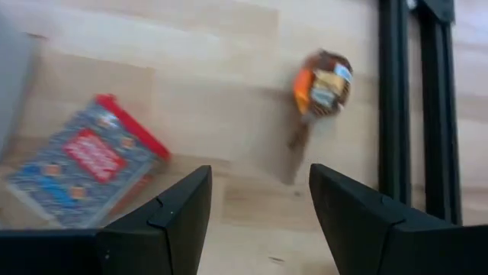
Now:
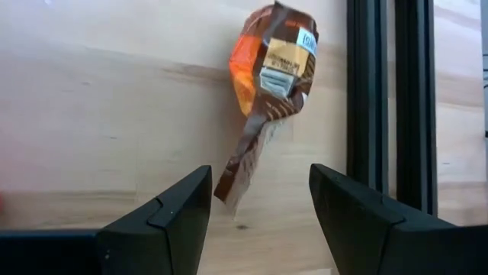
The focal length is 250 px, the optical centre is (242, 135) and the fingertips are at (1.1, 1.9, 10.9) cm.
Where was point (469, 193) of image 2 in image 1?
out of view
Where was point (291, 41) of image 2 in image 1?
[333, 73]
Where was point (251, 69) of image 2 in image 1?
[306, 89]
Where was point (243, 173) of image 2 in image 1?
[296, 156]
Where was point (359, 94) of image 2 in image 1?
[388, 109]
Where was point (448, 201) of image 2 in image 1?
[475, 202]
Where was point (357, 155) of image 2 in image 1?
[386, 153]
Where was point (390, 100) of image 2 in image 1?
[415, 114]
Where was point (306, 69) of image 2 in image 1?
[343, 90]
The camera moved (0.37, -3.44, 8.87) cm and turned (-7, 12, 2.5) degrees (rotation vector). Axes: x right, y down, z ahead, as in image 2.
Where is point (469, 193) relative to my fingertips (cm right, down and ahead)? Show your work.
Match in image 1: out of view, so can't triangulate
Depth ≈ 22.8 cm
Right of the camera ≈ 21.0 cm
Down from the camera ≈ 5.4 cm
Offset = (right, down, depth) - fingertips = (21.0, 5.4, 22.8) - (1.1, 1.9, 10.9) = (19.9, 3.5, 11.9) cm
Is that point where the fingertips would close? no
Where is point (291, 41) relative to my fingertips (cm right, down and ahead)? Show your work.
Match in image 1: (333, 73)
Lens distortion: small
Corrected for the turn = (333, 73) rotated by (7, -12, -2.5) degrees = (276, 41)
Shift in x = 276 - 291 = -15 px
Pixels from centre = 276 - 242 = 34 px
Depth = (focal length * move right - pixels from centre * move ahead) / shift = (250 * 0.37 - 34 * 8.87) / (-15) = (92.5 - 301.58) / (-15) = -209.08 / (-15) = 13.9 cm
Right of the camera = (x - centre x) * depth / focal length = (291 - 242) * 13.9 / 250 = 2.7 cm
Down from the camera = (y - centre y) * depth / focal length = (41 - 135) * 13.9 / 250 = -5.2 cm
Offset = (right, down, depth) - fingertips = (2.7, -5.2, 13.9) - (1.1, 1.9, 10.9) = (1.6, -7.1, 3.0) cm
Is that point where the fingertips would close? no
